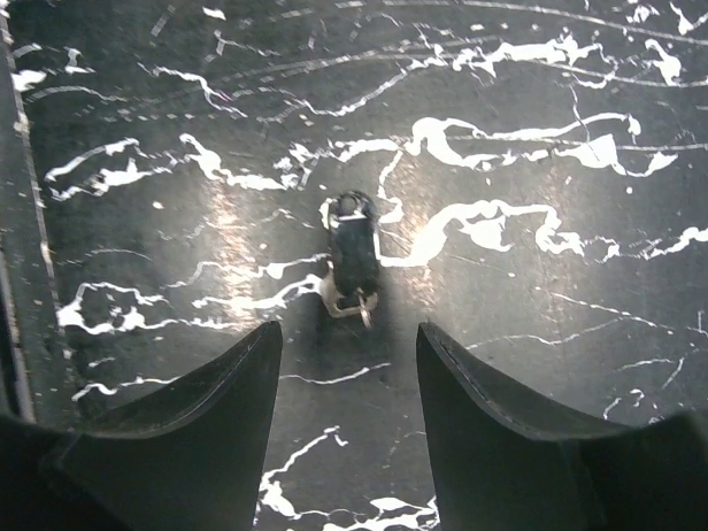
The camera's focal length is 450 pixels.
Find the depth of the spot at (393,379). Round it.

21 centimeters

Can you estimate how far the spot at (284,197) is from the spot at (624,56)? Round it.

16 centimeters

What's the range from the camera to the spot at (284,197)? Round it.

20 centimeters

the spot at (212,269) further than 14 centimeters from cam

Yes

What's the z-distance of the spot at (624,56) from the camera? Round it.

20 centimeters

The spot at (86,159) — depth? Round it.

20 centimeters

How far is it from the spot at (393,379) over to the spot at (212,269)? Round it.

10 centimeters

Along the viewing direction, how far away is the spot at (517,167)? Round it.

20 centimeters

